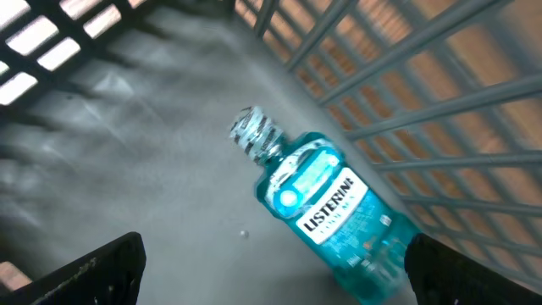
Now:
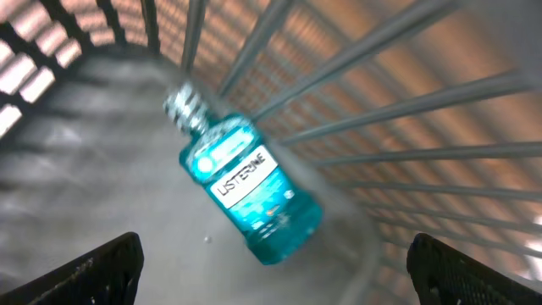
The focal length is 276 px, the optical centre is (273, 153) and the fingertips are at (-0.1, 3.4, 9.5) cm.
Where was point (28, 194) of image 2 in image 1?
[68, 139]
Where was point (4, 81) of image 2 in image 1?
[69, 6]
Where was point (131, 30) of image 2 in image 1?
out of view
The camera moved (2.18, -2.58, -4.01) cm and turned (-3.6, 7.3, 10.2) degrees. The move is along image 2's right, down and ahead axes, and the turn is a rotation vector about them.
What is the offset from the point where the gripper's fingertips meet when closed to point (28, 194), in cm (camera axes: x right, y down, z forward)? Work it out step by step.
In image 1: (68, 139)
Lens distortion: small
Without the rotation = (68, 139) rotated by (3.6, -7.3, -10.2) degrees = (7, 163)
Shift in y = 163 - 194 = -31 px
Pixels from centre = 163 - 153 = 10 px
Depth = (focal length * move down - pixels from centre * move ahead) / shift = (276 * (-2.58) - 10 * (-4.01)) / (-31) = (-712.08 - (-40.1)) / (-31) = -671.98 / (-31) = 21.7 cm
Right of the camera ≈ -19.5 cm
Down from the camera ≈ 3.3 cm
Offset = (right, down, depth) - fingertips = (-19.5, 3.3, 21.7) - (-0.1, 3.4, 9.5) = (-19.4, -0.1, 12.2) cm
Would the fingertips close on that exact spot? no
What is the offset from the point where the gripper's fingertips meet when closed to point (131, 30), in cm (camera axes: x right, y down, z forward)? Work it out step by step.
In image 1: out of view, so can't triangulate
Depth by eye ≈ 21.2 cm
Right of the camera = (x - centre x) * depth / focal length = (131 - 273) * 21.2 / 276 = -10.9 cm
Down from the camera = (y - centre y) * depth / focal length = (30 - 153) * 21.2 / 276 = -9.4 cm
Offset = (right, down, depth) - fingertips = (-10.9, -9.4, 21.2) - (-0.1, 3.4, 9.5) = (-10.8, -12.8, 11.7) cm
Would the fingertips close on that exact spot? no
